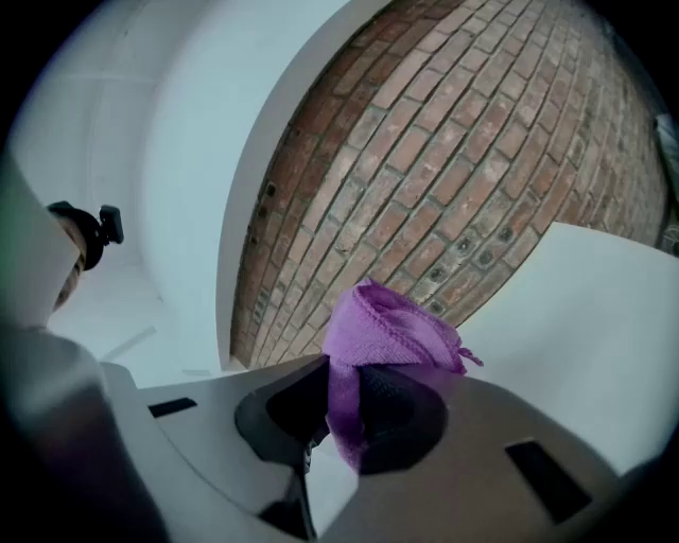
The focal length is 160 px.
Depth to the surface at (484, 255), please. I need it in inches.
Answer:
12.0 inches or so.
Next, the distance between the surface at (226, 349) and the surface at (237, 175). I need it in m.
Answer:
Around 1.014 meters, point to point.
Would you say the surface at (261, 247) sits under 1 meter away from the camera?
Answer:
yes
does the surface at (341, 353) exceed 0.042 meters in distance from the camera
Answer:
yes
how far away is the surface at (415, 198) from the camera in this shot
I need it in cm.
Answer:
It's roughly 32.6 centimeters from the lens.
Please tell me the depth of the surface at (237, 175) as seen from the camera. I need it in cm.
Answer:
I'd estimate 30.3 centimeters.
